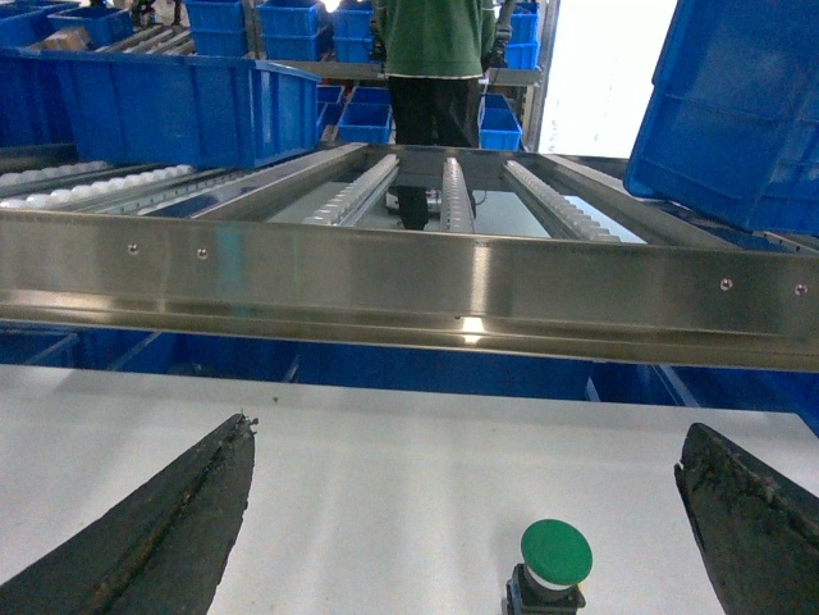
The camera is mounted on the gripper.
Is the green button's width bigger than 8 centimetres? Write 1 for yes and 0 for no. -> 0
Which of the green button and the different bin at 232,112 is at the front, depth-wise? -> green button
